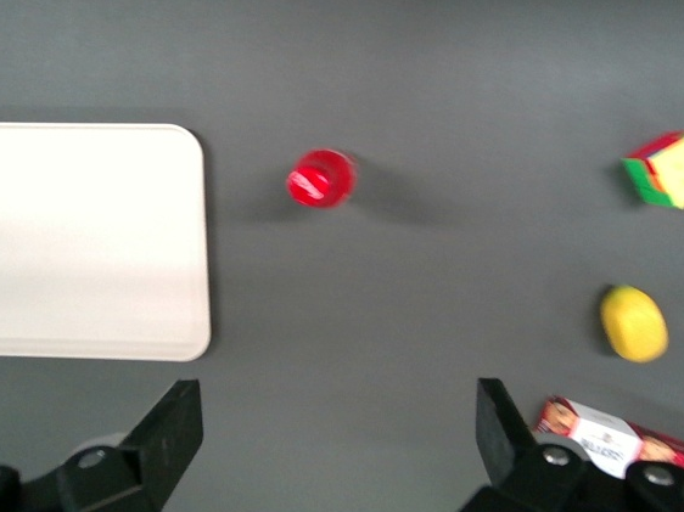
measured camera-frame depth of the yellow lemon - 0.480 metres
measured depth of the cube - 0.445 metres
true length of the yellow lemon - 0.081 metres
